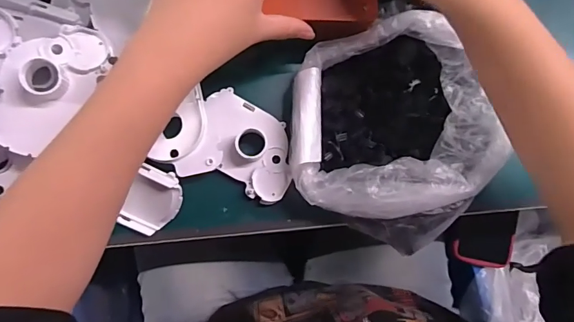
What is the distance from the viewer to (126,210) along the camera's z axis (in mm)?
355

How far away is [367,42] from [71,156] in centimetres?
23.9

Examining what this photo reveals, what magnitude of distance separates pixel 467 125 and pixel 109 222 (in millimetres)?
305

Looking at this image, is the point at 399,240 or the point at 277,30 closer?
the point at 277,30

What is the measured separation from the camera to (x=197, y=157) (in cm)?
35.1

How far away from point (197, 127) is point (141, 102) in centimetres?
9.1

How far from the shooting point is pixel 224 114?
36.6 centimetres

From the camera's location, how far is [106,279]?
606 mm

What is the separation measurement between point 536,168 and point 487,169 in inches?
1.89

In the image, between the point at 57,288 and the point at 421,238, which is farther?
the point at 421,238

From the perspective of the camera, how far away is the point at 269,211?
378mm

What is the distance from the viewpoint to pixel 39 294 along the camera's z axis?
24.5cm

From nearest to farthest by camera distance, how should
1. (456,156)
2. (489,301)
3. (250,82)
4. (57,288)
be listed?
(57,288) → (456,156) → (250,82) → (489,301)

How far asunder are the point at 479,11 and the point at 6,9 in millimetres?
332

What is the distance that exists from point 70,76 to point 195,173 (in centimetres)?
12.0

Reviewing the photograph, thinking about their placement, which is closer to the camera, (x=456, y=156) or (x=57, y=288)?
(x=57, y=288)

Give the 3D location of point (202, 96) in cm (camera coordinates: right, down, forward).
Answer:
(-7.2, -5.5, 35.8)

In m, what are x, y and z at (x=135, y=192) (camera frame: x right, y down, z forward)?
(-0.127, 0.027, 0.347)

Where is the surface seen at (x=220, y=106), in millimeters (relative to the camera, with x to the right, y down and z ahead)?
(-58, -48, 367)

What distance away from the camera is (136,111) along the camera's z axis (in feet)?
0.87

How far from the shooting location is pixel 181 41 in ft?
0.86

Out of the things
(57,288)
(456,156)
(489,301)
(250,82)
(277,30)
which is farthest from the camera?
(489,301)

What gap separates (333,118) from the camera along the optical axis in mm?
363
